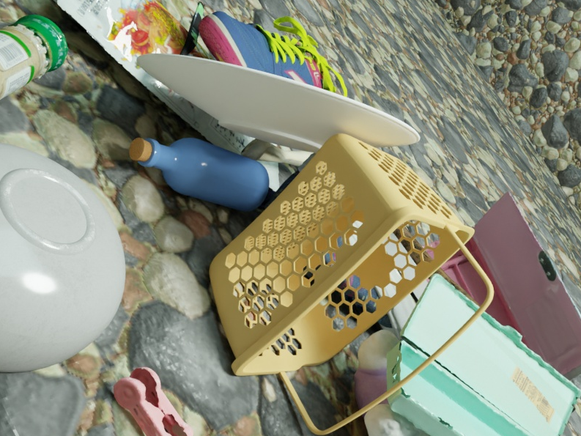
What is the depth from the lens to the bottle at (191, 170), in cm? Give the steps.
Edges: (129, 149), (269, 189)
Actual span across the line of sight ≈ 12.3 cm
Apparent span = √((269 − 129)² + (189 − 149)²) = 146 px
Focal length ≈ 670 px
Distance from the camera = focal length × actual span / apparent span = 670 × 12.3 / 146 = 56.4 cm
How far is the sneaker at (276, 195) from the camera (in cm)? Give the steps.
Edges: (302, 162), (372, 332)
Actual span across the line of sight ≈ 18.1 cm
Apparent span = √((372 − 302)² + (332 − 162)²) = 184 px
Distance from the camera = focal length × actual span / apparent span = 670 × 18.1 / 184 = 65.9 cm
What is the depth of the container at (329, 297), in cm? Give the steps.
Edges: (420, 178), (233, 373)
Actual span across the line of sight ≈ 20.7 cm
Apparent span = √((420 − 233)² + (373 − 178)²) = 270 px
Distance from the camera = focal length × actual span / apparent span = 670 × 20.7 / 270 = 51.4 cm
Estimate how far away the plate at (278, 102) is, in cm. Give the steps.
Edges: (137, 61), (419, 140)
Actual span across the line of sight ≈ 23.6 cm
Apparent span = √((419 − 137)² + (140 − 61)²) = 293 px
Distance from the camera = focal length × actual span / apparent span = 670 × 23.6 / 293 = 54.0 cm
